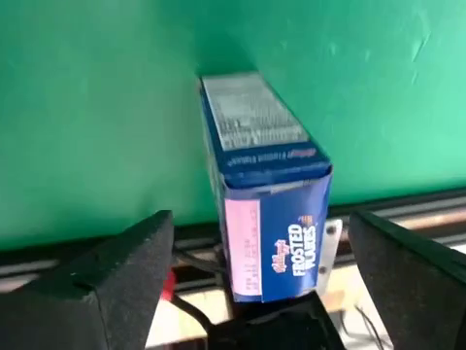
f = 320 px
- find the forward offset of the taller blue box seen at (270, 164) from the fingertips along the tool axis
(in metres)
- 0.016 m more.
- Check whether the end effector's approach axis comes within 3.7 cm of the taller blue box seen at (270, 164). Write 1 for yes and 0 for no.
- 1
